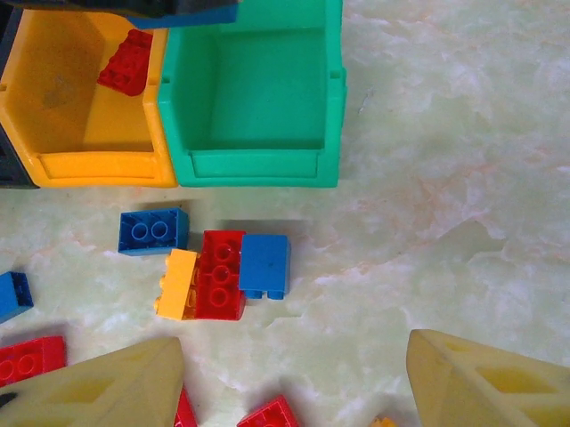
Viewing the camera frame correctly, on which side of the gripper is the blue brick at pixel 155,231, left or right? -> left
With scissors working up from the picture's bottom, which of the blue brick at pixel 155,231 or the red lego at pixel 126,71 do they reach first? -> the blue brick
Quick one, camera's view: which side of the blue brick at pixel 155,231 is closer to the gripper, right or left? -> right
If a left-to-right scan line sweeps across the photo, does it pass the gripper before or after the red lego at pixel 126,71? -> after
